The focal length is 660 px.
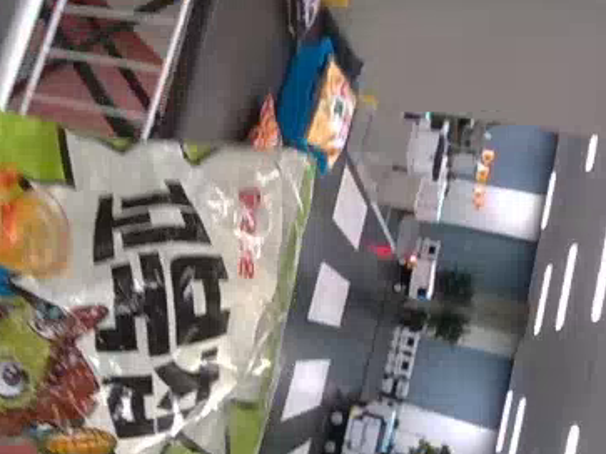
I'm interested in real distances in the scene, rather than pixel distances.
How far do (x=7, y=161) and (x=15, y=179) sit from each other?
0.010 m

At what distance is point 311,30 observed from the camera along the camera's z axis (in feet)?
4.727

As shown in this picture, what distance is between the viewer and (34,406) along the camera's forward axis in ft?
0.788

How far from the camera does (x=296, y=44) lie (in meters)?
1.397

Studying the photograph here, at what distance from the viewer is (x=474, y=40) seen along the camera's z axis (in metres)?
1.715

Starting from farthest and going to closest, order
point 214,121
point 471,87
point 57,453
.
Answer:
1. point 471,87
2. point 214,121
3. point 57,453

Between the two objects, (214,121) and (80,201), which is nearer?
(80,201)

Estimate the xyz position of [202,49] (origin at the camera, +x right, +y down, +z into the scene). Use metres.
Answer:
(-0.159, -0.283, 1.022)

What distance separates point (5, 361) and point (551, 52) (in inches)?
65.42

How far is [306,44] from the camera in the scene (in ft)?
4.655

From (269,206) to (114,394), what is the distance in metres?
0.105

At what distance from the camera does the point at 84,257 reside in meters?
0.260

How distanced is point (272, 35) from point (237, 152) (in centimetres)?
102.7

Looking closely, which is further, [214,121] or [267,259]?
[214,121]

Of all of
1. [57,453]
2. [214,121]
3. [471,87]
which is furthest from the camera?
[471,87]

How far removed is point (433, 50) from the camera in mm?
1811

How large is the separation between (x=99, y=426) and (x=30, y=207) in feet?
0.307

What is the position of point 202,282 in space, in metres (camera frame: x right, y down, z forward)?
(-0.042, 0.023, 0.272)

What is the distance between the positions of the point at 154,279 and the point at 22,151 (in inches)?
3.38

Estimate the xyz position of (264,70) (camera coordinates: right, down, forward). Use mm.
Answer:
(-76, -306, 1272)

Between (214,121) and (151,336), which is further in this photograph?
(214,121)

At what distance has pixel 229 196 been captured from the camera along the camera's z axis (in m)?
0.291

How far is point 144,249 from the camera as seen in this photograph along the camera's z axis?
0.268m
